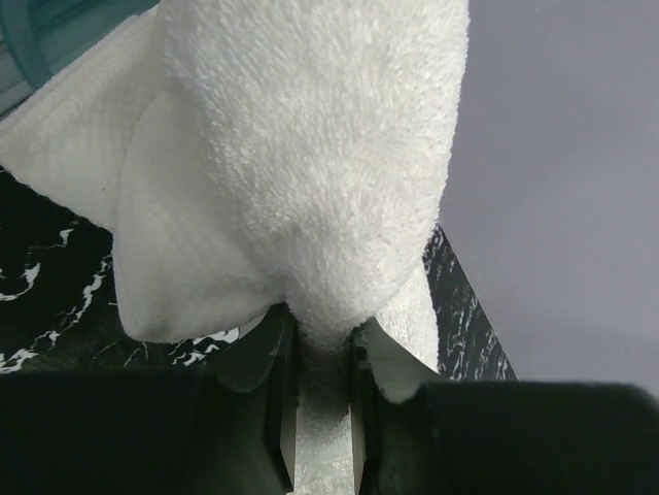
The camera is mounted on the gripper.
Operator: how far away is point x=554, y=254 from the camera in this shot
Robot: 27.1 inches
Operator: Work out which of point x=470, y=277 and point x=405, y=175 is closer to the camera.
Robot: Point x=405, y=175
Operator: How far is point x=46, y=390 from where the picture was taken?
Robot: 1.3 inches
